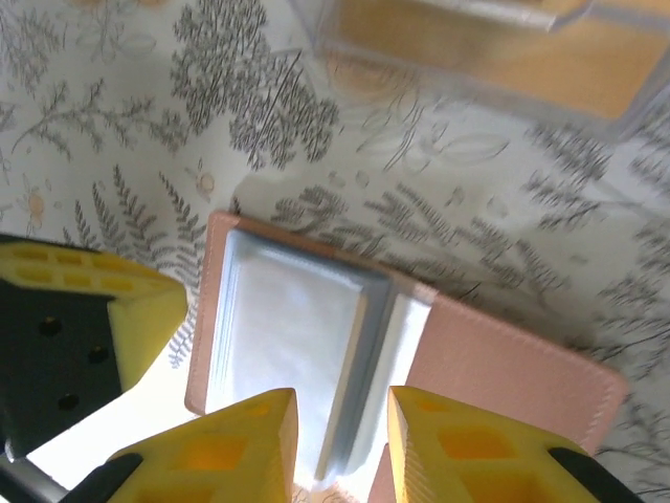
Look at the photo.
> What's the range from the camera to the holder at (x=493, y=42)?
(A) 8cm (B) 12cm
B
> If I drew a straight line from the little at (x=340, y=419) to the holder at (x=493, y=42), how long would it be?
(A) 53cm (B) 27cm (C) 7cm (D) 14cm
D
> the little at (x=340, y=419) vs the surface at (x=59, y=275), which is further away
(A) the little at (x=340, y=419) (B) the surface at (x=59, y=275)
A
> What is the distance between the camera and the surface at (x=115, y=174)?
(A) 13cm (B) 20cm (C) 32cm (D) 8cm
B
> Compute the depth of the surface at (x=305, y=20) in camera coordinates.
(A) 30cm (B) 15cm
B
